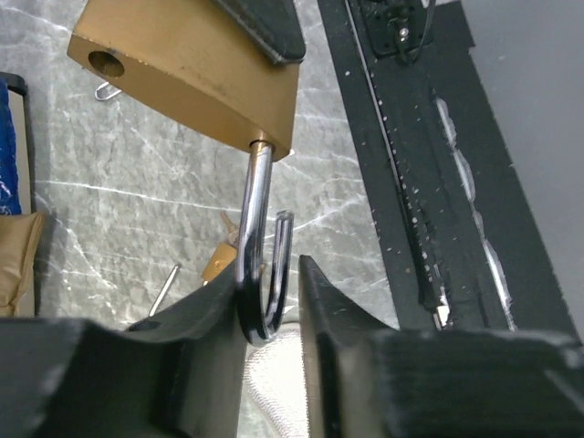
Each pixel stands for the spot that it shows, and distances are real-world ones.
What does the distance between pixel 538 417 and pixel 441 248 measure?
364 millimetres

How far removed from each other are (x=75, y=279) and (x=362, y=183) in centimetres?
35.3

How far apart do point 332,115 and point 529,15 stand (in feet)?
0.825

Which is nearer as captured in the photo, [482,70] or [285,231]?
[285,231]

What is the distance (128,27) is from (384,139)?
355mm

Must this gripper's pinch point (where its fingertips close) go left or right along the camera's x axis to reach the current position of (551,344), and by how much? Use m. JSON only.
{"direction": "right", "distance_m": 0.031}

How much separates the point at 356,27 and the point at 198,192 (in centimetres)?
28.1

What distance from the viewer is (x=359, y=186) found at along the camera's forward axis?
0.395 metres

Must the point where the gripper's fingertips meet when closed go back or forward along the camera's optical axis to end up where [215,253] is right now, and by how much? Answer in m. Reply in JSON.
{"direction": "forward", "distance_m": 0.238}

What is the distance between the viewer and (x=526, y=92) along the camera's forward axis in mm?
387

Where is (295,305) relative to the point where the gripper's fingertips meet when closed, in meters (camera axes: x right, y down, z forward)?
(0.011, 0.071, 0.228)

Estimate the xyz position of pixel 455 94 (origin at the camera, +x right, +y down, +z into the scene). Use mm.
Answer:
(185, -142, 397)

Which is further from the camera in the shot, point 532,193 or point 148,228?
point 148,228

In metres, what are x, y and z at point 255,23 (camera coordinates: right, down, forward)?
(-0.010, -0.060, 0.107)

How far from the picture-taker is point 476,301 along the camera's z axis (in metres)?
0.352

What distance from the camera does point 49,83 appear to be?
19.06 inches

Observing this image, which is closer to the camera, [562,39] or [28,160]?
[562,39]

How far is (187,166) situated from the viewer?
42.9 centimetres

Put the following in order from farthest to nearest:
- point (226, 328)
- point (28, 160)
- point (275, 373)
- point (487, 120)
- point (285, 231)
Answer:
point (28, 160)
point (487, 120)
point (275, 373)
point (285, 231)
point (226, 328)

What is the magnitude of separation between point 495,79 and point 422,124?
0.095 metres

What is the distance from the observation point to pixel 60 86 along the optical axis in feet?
1.578

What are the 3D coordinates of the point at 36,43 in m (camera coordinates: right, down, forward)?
(-0.361, -0.253, 0.502)

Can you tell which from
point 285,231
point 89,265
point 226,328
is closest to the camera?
point 226,328

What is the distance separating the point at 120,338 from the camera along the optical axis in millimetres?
40

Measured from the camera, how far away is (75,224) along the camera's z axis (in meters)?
0.433

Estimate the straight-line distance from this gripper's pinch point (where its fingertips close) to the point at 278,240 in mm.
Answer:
10

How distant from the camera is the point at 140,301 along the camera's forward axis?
402 mm
